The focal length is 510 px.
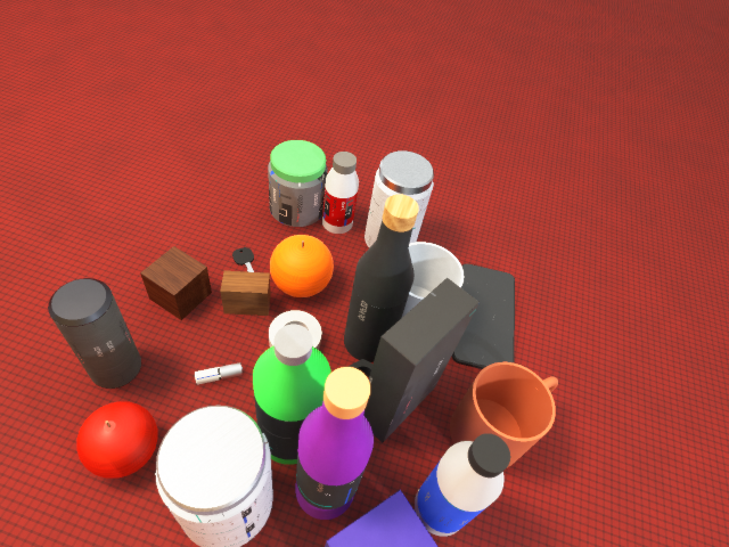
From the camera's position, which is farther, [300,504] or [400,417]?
[400,417]

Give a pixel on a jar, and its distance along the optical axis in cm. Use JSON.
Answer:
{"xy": [216, 475], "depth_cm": 38.2}

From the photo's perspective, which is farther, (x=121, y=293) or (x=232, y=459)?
(x=121, y=293)

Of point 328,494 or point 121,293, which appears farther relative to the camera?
point 121,293

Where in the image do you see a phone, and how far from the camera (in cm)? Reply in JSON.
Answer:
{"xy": [489, 318], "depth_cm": 66.2}

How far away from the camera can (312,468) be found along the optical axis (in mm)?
393

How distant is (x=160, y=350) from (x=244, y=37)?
715mm

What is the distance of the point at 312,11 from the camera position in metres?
1.127

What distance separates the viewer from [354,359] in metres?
0.611

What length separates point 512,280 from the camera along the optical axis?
0.707 metres

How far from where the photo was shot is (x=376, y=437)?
0.554 meters

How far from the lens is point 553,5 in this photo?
1309mm

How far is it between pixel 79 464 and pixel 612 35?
4.530ft

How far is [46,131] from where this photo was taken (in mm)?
787

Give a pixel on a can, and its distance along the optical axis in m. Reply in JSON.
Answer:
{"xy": [96, 332], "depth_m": 0.467}

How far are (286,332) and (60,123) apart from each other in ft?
2.107

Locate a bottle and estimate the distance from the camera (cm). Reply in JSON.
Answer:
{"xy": [341, 194], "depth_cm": 67.2}

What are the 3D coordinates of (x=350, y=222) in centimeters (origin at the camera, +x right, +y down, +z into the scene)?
(-2.0, -7.2, 72.5)

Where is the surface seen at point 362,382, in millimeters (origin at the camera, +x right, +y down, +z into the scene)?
(-1, 72, 340)

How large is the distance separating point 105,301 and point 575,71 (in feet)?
3.465

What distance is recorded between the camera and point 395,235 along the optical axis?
457 millimetres
